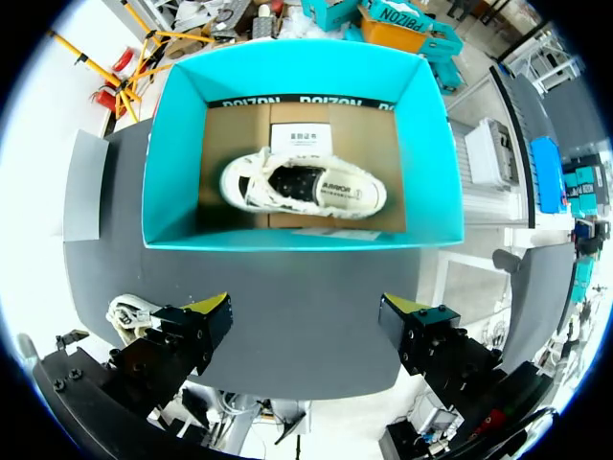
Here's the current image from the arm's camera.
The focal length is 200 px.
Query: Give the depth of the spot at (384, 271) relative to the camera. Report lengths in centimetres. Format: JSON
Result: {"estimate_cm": 35.4}
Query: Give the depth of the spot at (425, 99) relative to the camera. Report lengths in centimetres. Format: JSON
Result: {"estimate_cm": 22.9}
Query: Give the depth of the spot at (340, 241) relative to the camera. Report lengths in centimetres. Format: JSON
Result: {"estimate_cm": 22.3}
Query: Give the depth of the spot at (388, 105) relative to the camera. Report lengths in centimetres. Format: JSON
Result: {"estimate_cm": 32.6}
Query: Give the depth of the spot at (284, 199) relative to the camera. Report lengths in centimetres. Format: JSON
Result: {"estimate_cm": 24.6}
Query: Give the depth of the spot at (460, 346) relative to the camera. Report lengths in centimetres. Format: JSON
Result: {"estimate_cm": 5.1}
